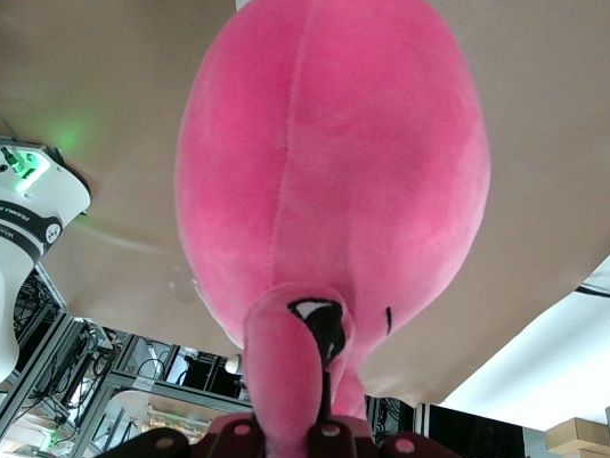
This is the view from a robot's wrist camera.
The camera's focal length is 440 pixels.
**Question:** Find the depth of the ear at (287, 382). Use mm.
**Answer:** 121 mm.

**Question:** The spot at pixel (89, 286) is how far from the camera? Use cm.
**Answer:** 123.6 cm.

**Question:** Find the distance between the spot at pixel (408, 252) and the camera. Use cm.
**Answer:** 16.0 cm.

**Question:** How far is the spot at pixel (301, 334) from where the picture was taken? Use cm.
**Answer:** 13.1 cm.

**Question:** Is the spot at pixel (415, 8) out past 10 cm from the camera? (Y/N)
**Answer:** Y.

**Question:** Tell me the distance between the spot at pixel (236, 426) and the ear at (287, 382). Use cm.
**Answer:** 1.8 cm.

